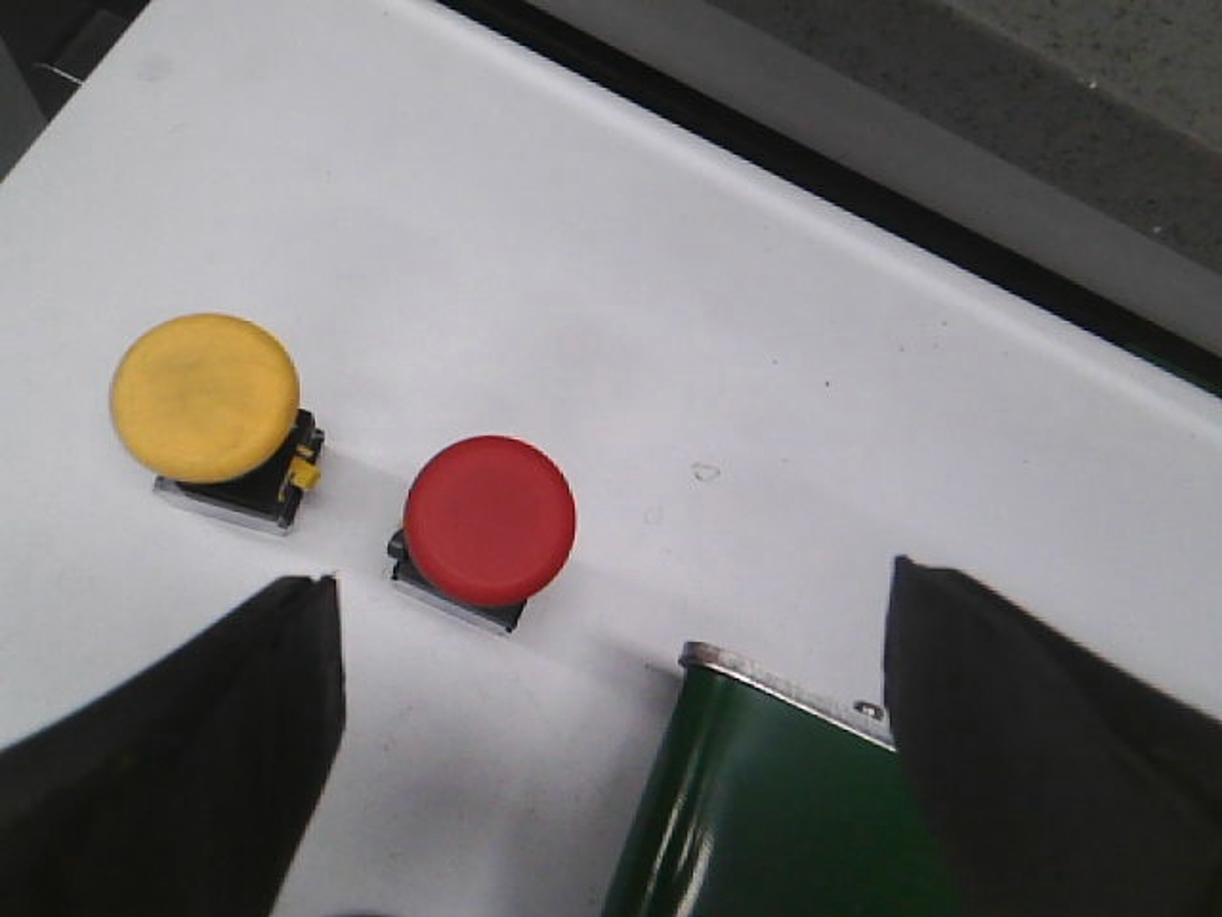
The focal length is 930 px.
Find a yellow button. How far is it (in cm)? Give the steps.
Location: (205, 392)
Opposite edges: (205, 314), (205, 482)
Apparent span = 482 - 314 = 168 px
Real span ~ 3.8 cm
Distance = focal length * real span / apparent span = 930 * 3.8 / 168 = 21.0 cm
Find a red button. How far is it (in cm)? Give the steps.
Location: (489, 514)
Opposite edges: (430, 581), (550, 461)
Apparent span = sqrt((550 - 430)**2 + (581 - 461)**2) = 170 px
Real span ~ 3.8 cm
Distance = focal length * real span / apparent span = 930 * 3.8 / 170 = 20.8 cm
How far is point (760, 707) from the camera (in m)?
0.211
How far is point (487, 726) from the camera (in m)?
0.263
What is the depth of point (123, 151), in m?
0.293
